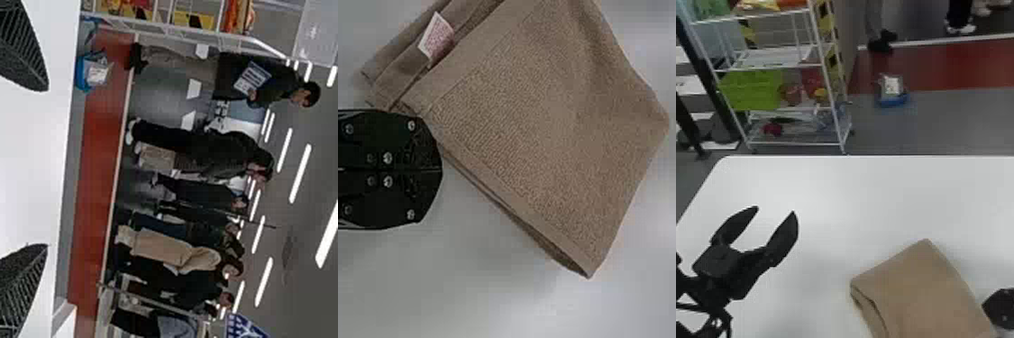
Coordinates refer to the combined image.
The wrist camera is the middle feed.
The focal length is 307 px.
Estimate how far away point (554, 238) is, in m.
0.247
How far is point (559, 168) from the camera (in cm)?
25.8
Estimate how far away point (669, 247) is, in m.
0.396
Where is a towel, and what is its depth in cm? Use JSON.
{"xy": [558, 120], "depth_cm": 25.9}
